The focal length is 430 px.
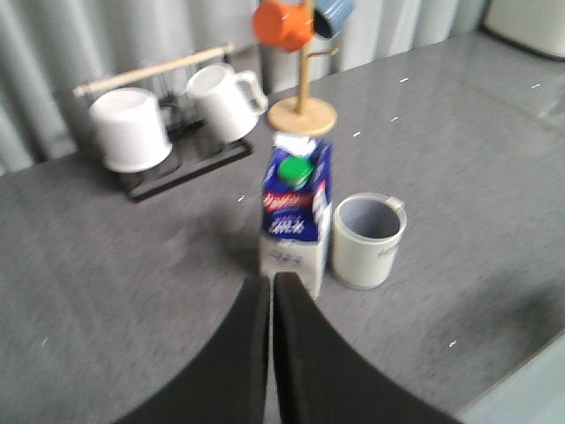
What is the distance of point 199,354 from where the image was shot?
0.249 feet

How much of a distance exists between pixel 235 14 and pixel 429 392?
24.82 inches

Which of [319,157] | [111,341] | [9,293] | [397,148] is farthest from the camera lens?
[397,148]

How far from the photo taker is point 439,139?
2.556ft

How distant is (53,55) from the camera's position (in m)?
0.677

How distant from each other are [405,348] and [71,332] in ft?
1.282

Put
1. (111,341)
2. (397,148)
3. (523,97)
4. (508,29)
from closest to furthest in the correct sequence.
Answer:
1. (111,341)
2. (397,148)
3. (523,97)
4. (508,29)

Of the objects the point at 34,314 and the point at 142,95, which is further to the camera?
the point at 142,95

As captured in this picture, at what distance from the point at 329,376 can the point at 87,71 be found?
0.734m

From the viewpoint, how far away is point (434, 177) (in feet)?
2.318

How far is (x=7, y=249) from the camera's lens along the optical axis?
607 mm

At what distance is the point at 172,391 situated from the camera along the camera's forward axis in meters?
0.066

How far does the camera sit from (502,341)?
0.497 metres

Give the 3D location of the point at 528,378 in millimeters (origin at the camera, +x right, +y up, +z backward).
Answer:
(263, -199, -467)

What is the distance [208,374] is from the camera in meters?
0.070

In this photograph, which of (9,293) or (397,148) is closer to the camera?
(9,293)

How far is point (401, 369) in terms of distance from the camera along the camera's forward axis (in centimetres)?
48.0

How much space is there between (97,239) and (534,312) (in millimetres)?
579

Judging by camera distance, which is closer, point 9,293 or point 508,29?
point 9,293

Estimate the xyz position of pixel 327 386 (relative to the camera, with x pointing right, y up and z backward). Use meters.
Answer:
(0.007, -0.030, -0.067)

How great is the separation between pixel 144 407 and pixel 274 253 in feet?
1.445

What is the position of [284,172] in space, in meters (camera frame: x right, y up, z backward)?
(0.002, 0.020, -0.440)

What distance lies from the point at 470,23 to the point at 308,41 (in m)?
0.588
